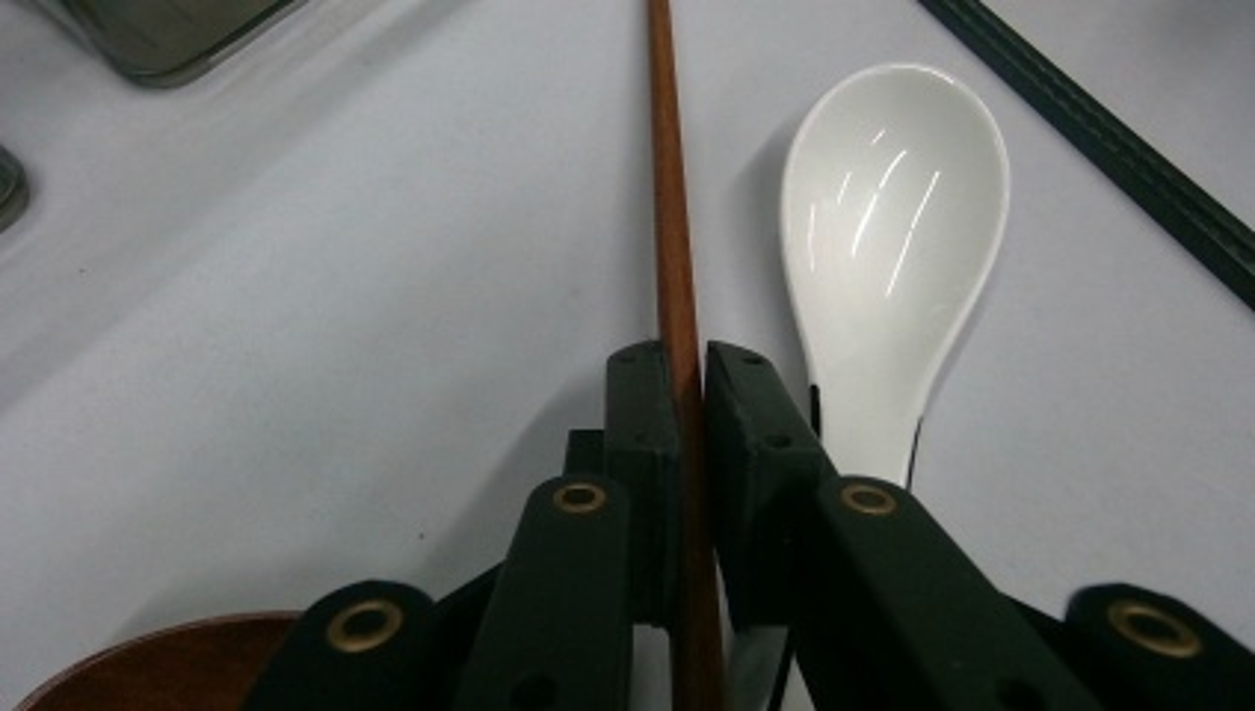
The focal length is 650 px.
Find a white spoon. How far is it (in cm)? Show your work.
Position in the image: (895, 170)
Edge pixels: (787, 249), (978, 289)
Apparent size = √((978 - 787)² + (289 - 249)²) = 195 px
Real size ≈ 3.6 cm
Distance from the camera = focal length · real size / apparent size = 650 · 3.6 / 195 = 12.0 cm
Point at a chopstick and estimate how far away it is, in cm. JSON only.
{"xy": [694, 629], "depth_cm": 7.5}
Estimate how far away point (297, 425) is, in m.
0.110
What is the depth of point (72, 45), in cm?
13.9
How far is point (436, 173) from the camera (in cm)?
13.2
